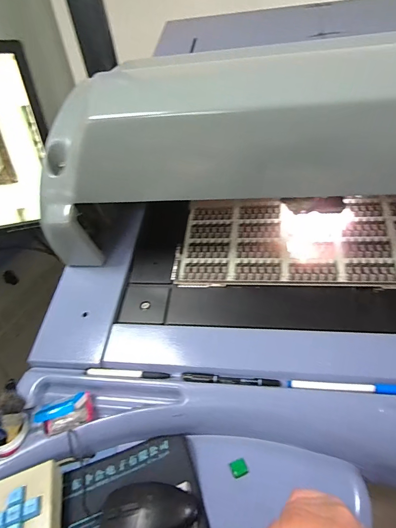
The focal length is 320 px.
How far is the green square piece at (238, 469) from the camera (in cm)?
43.2
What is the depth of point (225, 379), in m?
0.46
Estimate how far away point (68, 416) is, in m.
0.44
